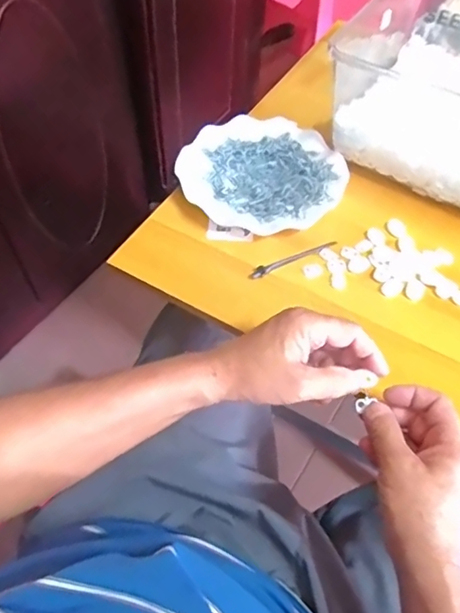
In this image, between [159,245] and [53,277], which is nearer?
[159,245]

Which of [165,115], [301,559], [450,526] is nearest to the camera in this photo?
[450,526]

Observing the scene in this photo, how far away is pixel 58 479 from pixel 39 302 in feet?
2.35

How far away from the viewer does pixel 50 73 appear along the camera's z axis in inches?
33.31

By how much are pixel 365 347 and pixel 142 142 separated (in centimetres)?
75.2

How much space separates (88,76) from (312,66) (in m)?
0.39

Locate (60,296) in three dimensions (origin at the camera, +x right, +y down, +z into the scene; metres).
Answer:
(-0.350, -0.021, 1.086)

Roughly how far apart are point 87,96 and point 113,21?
133mm

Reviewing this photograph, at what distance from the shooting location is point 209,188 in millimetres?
579

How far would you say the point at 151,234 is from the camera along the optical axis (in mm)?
560

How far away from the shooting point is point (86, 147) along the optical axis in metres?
0.96

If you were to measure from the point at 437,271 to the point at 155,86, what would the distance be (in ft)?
2.16

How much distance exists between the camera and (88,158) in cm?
97.7

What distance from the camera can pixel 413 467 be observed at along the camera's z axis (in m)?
0.37

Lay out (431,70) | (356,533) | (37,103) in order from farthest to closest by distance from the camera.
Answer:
(37,103) > (431,70) > (356,533)

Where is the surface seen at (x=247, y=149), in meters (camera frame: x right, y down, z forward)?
(0.021, -0.188, 0.621)

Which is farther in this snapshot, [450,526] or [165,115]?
[165,115]

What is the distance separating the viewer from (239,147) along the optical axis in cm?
62.0

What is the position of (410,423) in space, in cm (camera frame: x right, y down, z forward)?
(14.7, 9.5, 42.1)

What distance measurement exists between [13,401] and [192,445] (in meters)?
0.18

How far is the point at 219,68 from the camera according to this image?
1.08m

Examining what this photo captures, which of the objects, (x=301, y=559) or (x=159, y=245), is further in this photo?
(x=159, y=245)

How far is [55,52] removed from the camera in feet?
2.66
